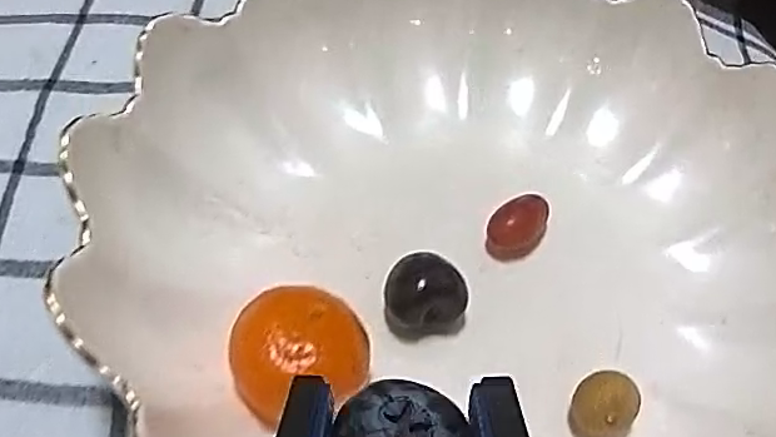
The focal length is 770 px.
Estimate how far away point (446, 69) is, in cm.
33.6
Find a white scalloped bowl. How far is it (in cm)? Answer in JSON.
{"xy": [724, 155], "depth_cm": 30.1}
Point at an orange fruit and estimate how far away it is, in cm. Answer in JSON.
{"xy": [298, 349], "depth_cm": 21.9}
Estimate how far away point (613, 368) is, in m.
0.265
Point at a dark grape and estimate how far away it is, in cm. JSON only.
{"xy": [426, 293], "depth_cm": 25.5}
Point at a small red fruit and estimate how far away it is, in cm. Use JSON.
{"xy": [517, 224], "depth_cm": 28.7}
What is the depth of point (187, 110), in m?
0.281
